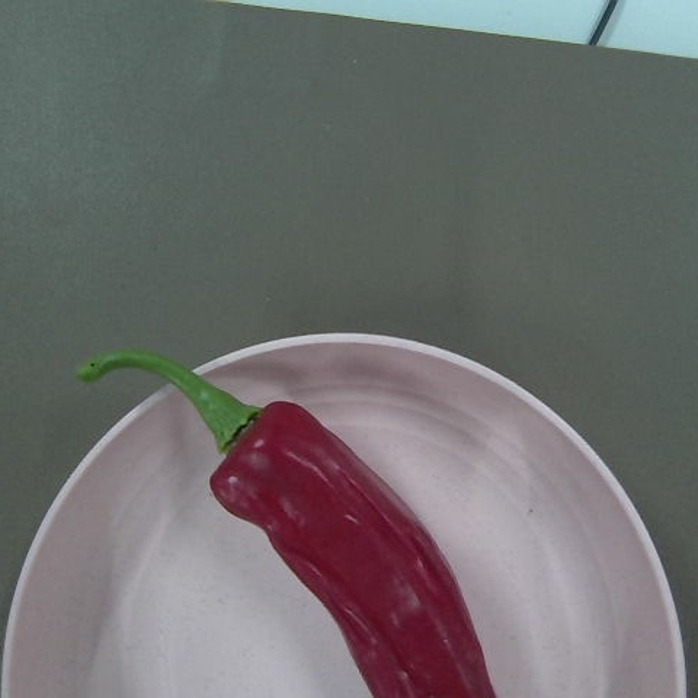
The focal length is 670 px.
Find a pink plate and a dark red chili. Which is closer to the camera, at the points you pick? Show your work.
Pink plate: at (563, 583), depth ≈ 21.6 cm
Dark red chili: at (361, 569), depth ≈ 18.7 cm
Compare the depths: 18.7 < 21.6
Answer: dark red chili
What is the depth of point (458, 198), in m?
0.25
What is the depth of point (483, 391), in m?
0.21
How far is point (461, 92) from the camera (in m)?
0.25
